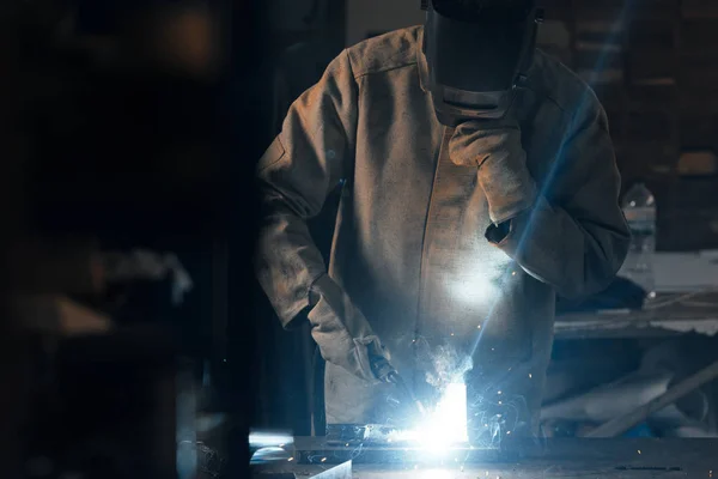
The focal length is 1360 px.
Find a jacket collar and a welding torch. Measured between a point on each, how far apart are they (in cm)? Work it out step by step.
Jacket collar: at (421, 62), depth ≈ 258.6 cm
Welding torch: at (396, 381), depth ≈ 239.9 cm
Offset across the image ≈ 58.8 cm
Depth offset = 258.6 - 239.9 = 18.7 cm
Straight-line distance = √(offset across the image² + depth offset²) = √(58.8² + 18.7²) = 61.7 cm
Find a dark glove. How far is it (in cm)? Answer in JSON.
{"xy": [496, 164], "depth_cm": 241.7}
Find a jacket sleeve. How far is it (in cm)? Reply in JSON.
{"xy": [303, 185], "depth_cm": 259.0}
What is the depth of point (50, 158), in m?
1.316
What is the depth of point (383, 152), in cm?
261.6
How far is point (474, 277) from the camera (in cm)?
262.4
